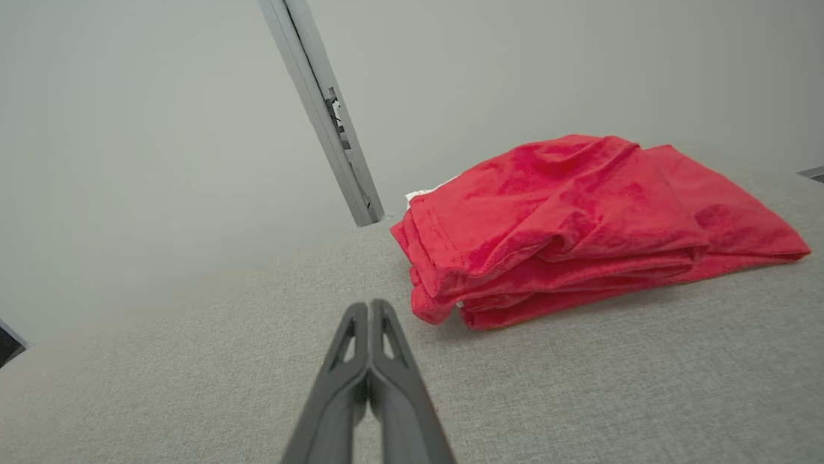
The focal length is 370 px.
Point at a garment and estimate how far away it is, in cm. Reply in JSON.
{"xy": [581, 221], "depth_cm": 22.2}
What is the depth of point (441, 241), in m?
0.26
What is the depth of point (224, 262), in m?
0.84
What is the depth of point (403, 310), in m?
0.30
